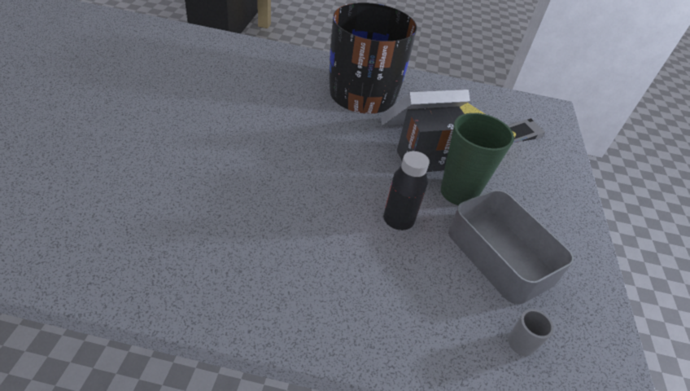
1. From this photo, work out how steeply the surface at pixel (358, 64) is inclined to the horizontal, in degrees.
89 deg
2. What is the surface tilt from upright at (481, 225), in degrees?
90 deg
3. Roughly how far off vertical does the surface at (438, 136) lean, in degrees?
0 deg
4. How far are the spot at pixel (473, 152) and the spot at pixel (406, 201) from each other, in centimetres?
10 centimetres
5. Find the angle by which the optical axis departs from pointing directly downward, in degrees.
45 deg
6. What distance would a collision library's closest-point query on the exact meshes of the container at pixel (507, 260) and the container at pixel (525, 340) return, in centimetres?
3 centimetres
